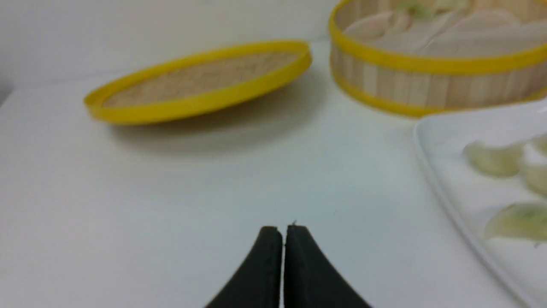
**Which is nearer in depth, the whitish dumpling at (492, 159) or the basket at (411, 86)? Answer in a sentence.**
Depth-wise, of the whitish dumpling at (492, 159) and the basket at (411, 86), the nearer is the whitish dumpling.

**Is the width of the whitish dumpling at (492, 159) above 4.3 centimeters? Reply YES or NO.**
NO

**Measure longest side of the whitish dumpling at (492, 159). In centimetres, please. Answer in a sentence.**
The actual length of the whitish dumpling at (492, 159) is close to 4 centimeters.

